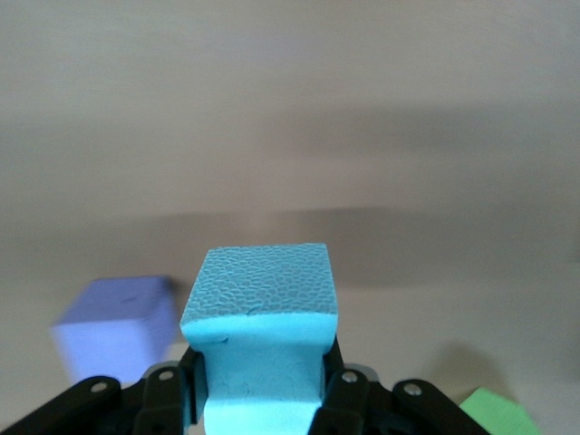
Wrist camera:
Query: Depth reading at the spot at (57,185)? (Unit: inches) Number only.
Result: 10.5
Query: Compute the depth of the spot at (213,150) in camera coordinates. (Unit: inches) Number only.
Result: 10.2
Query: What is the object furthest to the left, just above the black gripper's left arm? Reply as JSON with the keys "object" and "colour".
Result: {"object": "block", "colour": "purple-blue"}
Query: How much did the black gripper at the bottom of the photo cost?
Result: The photo doesn't show what the gripper cost, so I can't tell.
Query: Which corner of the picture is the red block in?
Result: Bottom right, but it's green, not red.
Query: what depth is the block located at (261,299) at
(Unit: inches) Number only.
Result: 5.4
